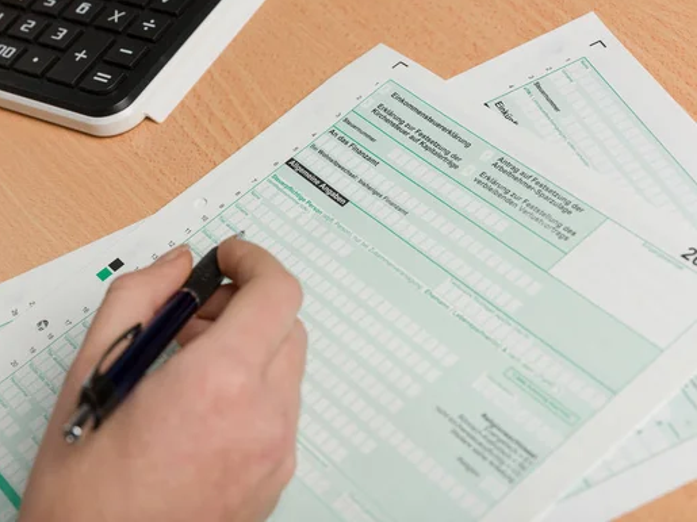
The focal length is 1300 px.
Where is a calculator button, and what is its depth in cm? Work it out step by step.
Position in the image: (79, 58)
Edge pixels: (53, 80), (108, 35)
Apparent size = sqrt((108 - 53)^2 + (80 - 35)^2) = 71 px
Real size ≈ 3.7 cm
Depth = focal length * real size / apparent size = 1300 * 3.7 / 71 = 67.7 cm
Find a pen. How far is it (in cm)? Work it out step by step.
Position in the image: (141, 349)
Edge pixels: (65, 440), (217, 248)
Apparent size = sqrt((217 - 65)^2 + (440 - 248)^2) = 245 px
Real size ≈ 9.7 cm
Depth = focal length * real size / apparent size = 1300 * 9.7 / 245 = 51.5 cm
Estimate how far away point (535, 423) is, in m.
0.54
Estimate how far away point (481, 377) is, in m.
0.56
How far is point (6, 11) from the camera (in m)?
0.72
